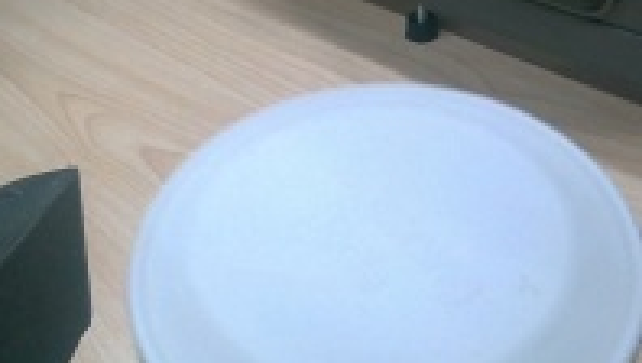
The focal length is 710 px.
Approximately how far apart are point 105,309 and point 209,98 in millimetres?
135

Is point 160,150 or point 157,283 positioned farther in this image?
point 160,150

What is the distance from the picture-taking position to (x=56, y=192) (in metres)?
0.087

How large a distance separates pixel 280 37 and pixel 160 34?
0.075 m

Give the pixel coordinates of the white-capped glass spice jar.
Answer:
[390, 306]

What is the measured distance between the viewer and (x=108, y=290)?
0.900ft

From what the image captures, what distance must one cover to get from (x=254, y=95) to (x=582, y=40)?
15.8 centimetres

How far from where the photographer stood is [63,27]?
43.3 cm

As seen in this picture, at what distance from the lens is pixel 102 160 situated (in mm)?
338

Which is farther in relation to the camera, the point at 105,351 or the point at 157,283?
the point at 105,351

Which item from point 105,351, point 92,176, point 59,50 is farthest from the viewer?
point 59,50

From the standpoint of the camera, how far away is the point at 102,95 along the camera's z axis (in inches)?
14.84

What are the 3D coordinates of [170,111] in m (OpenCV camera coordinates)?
(-0.078, -0.036, 0.360)

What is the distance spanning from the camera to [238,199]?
0.103m

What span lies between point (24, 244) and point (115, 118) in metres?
0.296

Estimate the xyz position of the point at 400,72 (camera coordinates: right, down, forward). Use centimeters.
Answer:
(4.0, -5.5, 35.7)

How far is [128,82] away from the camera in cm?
38.3

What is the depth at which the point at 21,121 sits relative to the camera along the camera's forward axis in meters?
0.366
